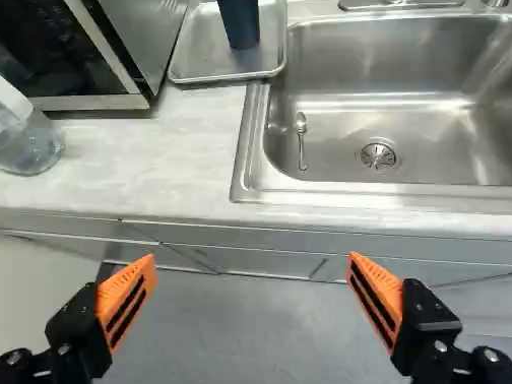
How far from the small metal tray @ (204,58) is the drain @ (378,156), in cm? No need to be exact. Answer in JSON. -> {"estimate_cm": 47}
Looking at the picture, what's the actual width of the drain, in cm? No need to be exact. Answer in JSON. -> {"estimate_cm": 9}
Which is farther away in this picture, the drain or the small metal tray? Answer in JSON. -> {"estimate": "drain"}
